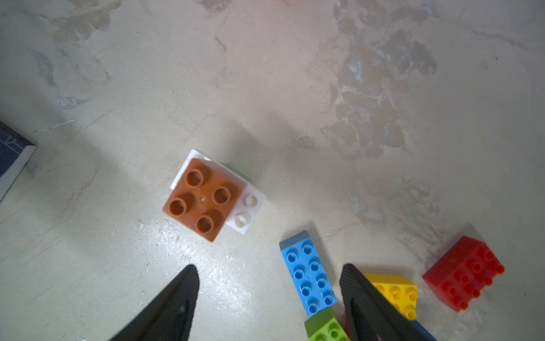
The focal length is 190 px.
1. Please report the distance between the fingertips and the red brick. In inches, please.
about 8.5in
